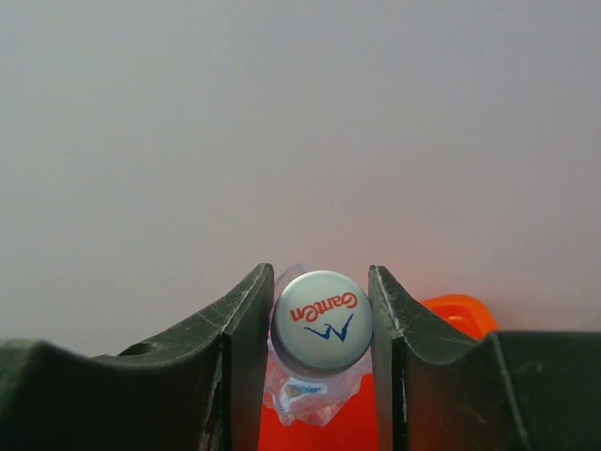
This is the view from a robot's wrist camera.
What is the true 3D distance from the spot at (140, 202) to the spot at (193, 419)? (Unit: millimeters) 470 millimeters.
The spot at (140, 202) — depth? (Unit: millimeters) 498 millimeters.
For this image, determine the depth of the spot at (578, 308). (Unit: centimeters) 49.6 centimeters.
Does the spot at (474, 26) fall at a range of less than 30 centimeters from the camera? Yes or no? No.
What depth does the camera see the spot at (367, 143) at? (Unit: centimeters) 44.6 centimeters.
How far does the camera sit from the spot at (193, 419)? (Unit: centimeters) 6.4 centimeters.
